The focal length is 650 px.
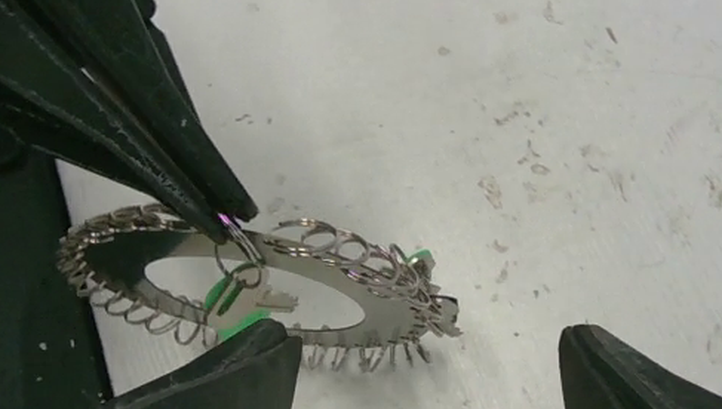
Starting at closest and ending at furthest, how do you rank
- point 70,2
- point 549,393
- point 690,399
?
point 690,399 → point 70,2 → point 549,393

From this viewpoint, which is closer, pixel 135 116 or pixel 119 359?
pixel 135 116

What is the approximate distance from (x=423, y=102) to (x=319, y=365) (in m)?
0.17

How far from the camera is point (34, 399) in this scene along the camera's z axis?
13.28 inches

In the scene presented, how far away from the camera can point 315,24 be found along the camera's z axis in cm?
42.6

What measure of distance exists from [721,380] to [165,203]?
11.39 inches

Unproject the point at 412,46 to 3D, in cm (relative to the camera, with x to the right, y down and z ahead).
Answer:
(3.4, -9.9, 41.4)

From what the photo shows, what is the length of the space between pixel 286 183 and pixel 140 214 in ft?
0.60

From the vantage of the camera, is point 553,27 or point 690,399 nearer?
point 690,399

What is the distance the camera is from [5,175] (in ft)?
1.29

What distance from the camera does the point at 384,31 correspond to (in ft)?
1.38

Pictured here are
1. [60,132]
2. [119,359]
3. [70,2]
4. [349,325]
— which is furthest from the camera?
[119,359]

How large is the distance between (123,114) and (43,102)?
1.7 centimetres

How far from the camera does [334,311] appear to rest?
29.0 cm

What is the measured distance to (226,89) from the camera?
1.343 ft

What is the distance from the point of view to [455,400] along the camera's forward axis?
319 millimetres

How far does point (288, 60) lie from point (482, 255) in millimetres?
174

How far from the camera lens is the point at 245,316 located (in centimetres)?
22.2

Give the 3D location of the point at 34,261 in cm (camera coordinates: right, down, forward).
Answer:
(-17.5, 3.2, 36.9)

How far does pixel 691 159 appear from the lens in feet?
1.20

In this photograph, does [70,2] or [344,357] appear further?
[344,357]

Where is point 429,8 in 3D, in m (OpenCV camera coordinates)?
(0.045, -0.127, 0.426)

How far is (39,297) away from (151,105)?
23.6 centimetres
